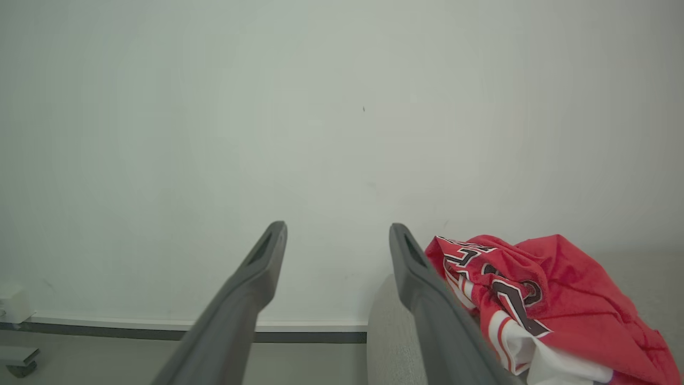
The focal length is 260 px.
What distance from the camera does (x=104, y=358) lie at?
2.273ft

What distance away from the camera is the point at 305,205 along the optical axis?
0.587 metres

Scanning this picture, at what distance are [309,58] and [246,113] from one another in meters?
0.162

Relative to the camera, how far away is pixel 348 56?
0.476 m

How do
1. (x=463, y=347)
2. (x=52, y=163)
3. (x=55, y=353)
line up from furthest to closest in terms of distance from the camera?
1. (x=55, y=353)
2. (x=52, y=163)
3. (x=463, y=347)

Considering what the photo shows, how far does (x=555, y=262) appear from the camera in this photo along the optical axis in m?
0.259

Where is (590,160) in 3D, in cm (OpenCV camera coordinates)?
(52.0, -10.9, 51.4)

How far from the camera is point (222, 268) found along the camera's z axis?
25.90 inches

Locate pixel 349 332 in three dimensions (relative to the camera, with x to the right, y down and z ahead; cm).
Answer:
(2.9, 32.4, 70.6)

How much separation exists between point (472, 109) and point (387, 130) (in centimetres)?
16.6

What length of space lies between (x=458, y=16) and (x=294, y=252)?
575 millimetres

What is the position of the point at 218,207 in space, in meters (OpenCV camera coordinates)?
(-0.275, -0.015, 0.597)

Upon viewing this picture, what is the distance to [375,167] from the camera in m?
0.548

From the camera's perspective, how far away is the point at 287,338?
2.392ft

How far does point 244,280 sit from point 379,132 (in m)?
0.493

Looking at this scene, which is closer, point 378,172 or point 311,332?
point 378,172

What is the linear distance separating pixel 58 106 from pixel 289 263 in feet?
1.986

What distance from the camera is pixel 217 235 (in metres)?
0.624

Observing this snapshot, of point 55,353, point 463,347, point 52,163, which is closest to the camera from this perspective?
point 463,347

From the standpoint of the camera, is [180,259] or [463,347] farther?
[180,259]

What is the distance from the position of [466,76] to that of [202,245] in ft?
2.231

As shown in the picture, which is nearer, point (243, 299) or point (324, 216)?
point (243, 299)

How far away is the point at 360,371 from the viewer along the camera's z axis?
637mm
